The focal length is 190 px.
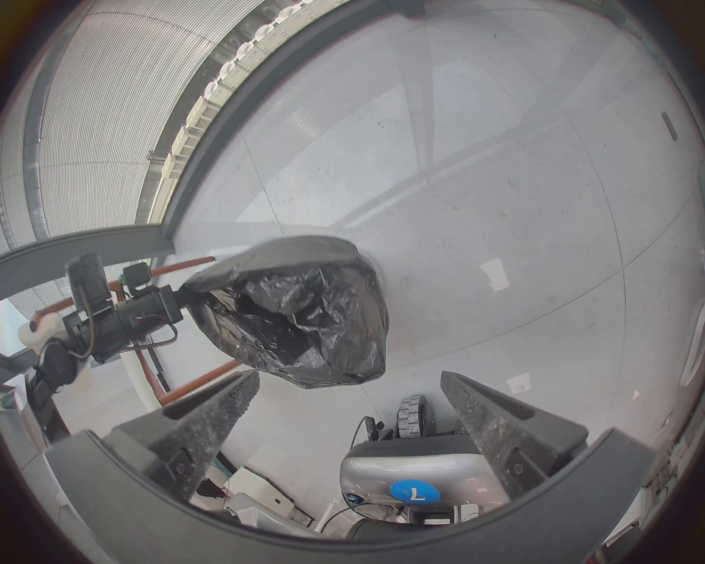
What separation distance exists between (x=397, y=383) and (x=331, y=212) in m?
0.48

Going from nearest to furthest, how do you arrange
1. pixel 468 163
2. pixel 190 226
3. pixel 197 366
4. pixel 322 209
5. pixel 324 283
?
pixel 324 283
pixel 468 163
pixel 322 209
pixel 190 226
pixel 197 366

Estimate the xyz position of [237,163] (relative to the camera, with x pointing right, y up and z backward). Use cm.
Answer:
(-39.5, 40.8, -52.3)

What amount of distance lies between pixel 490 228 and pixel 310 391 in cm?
72.6

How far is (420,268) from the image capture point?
40.3 cm

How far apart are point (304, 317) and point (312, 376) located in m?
0.09

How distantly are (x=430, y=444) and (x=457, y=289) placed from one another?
0.33 m

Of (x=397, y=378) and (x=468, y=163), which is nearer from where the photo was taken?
(x=468, y=163)

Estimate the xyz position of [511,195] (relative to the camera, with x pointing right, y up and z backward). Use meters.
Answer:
(0.320, 0.180, -0.294)

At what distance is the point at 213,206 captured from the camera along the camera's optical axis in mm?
604

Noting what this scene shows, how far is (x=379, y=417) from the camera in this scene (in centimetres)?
53.3

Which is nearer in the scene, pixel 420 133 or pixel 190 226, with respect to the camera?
pixel 420 133

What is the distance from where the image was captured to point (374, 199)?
404 mm

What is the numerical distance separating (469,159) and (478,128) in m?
0.08

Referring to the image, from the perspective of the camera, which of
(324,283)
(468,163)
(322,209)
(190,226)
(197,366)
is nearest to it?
(324,283)

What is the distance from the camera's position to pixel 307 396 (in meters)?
0.64

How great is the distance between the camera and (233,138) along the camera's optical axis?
1.665 ft

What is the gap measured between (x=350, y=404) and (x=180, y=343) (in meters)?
1.33

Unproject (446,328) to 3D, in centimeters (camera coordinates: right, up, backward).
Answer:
(21.5, -10.1, -40.6)

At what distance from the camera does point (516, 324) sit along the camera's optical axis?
1.120 feet

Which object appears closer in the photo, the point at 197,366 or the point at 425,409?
the point at 425,409

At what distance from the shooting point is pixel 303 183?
45.7 centimetres

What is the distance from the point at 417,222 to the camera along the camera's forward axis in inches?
15.06
